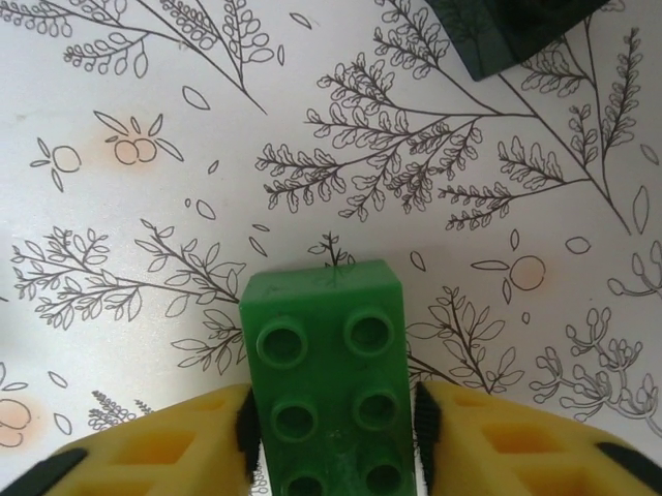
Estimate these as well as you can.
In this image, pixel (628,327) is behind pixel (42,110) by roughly 2 centimeters.
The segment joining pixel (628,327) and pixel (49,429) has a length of 15 centimeters.
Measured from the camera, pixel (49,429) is 10 centimeters away.
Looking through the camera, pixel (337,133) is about 9 centimeters away.
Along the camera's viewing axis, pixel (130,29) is 8 centimeters out.
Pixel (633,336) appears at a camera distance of 10 centimeters.
